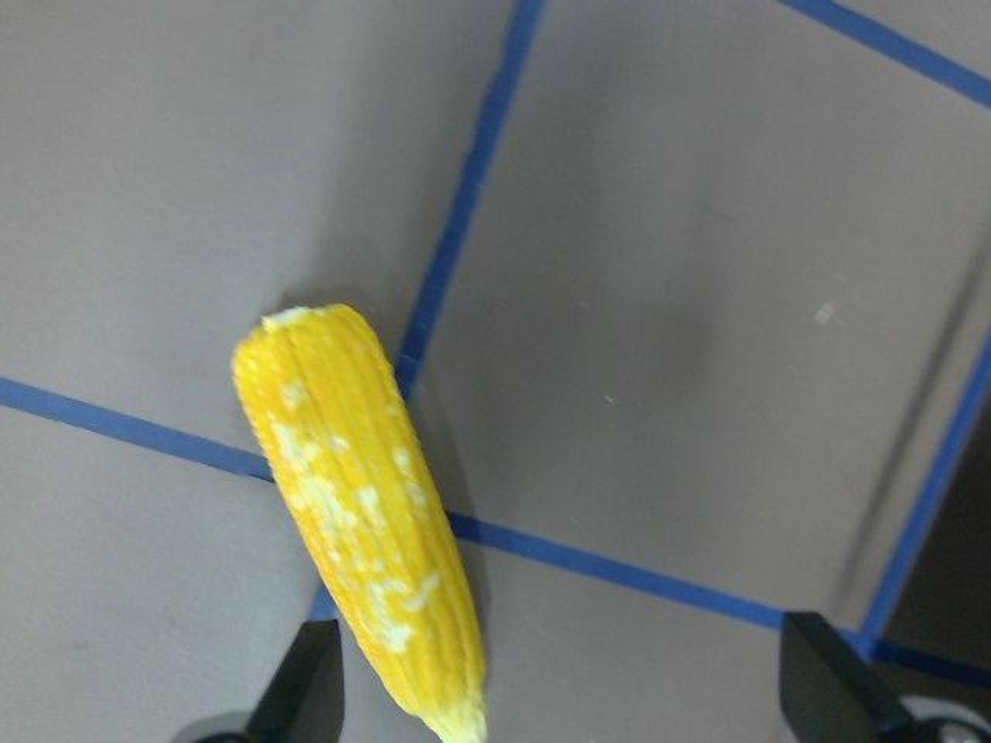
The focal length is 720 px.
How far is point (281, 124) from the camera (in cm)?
25.8
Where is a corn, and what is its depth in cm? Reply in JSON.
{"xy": [318, 393], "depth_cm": 23.2}
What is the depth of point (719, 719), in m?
0.34
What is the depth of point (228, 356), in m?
0.27
